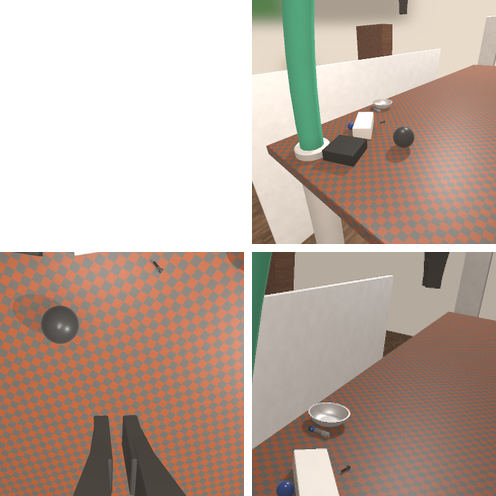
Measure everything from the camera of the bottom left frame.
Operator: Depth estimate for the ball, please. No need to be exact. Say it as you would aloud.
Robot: three hundred seventy-one millimetres
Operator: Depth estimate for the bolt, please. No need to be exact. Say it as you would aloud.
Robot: three hundred ninety millimetres
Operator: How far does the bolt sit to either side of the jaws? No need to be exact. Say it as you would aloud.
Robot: right by eighty-five millimetres
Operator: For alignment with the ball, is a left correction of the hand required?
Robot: yes
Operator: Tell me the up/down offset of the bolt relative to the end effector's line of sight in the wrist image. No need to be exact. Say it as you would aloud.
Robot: up by seventy millimetres
